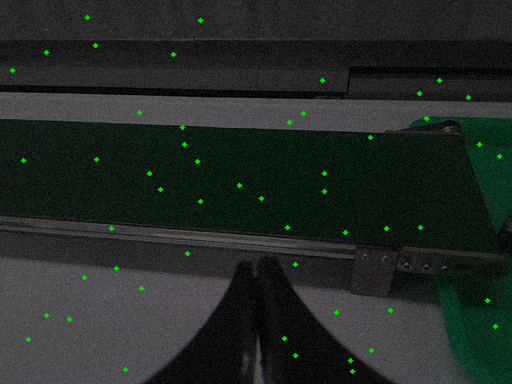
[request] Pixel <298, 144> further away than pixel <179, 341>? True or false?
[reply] true
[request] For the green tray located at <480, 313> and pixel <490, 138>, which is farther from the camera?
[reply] pixel <490, 138>
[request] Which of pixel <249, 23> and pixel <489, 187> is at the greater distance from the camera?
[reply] pixel <249, 23>
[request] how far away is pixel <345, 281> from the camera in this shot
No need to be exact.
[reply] approximately 38 centimetres
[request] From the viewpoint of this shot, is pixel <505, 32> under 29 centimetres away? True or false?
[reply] false
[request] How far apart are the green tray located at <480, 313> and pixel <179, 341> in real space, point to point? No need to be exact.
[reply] approximately 26 centimetres
